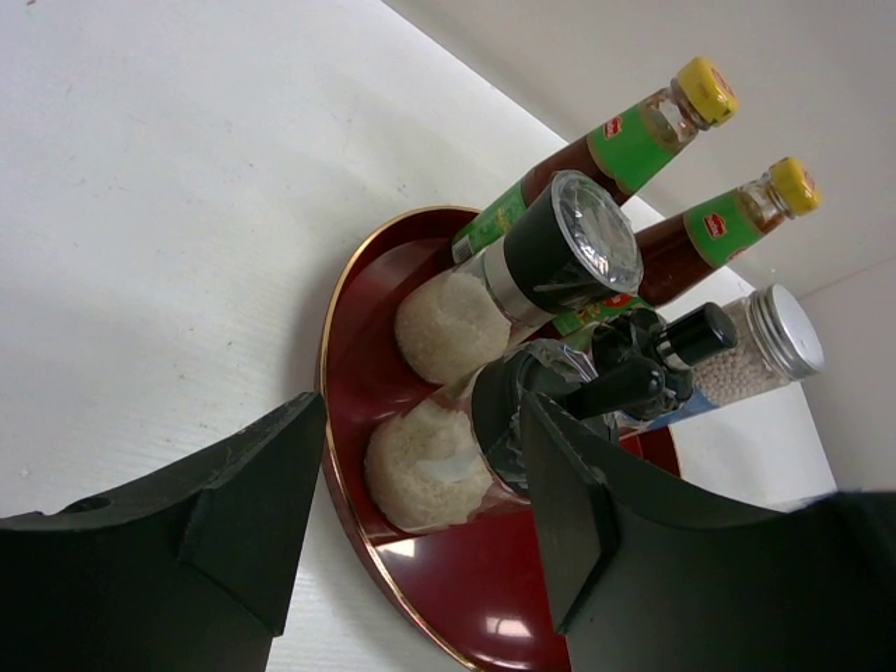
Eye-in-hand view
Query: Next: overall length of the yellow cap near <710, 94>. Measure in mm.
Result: around 32 mm
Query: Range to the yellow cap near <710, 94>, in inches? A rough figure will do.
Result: Approximately 10 in.
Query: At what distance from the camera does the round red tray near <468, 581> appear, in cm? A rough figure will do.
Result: It's 29 cm away.
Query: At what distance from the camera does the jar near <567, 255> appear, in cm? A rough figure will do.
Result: 23 cm from the camera.
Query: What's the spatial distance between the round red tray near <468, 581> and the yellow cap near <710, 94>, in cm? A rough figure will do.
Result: It comes to 27 cm.
